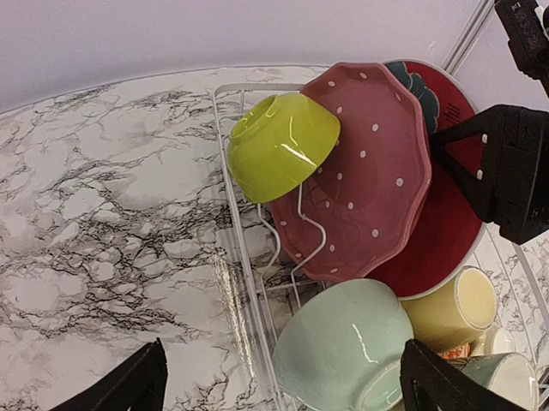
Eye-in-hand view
From this vantage point, how far off is the lime-green ceramic bowl seen at x=283, y=140?
Answer:
21.5 cm, roughly.
what sideways move puts the gripper in line with the rack seen at x=277, y=284?
Answer:
Close to 0.4 cm to the left.
What planar nudge makes the fingers point straight at the lime-green ceramic bowl seen at x=283, y=140?
Answer:
0.1 cm to the right and 4.6 cm up in the end effector's frame.
How far ahead of the fingertips, along the approach axis, is the yellow mug seen at x=452, y=316?
Answer:
About 7.2 cm.
After a 9.3 cm push forward along its pointing axis, is the end effector still shy of the rack seen at x=277, y=284? (Y/N)
Answer:
Y.
Must the jaws be moved left so they line up with the yellow mug seen at x=452, y=316? (Y/N)
Answer:
N.
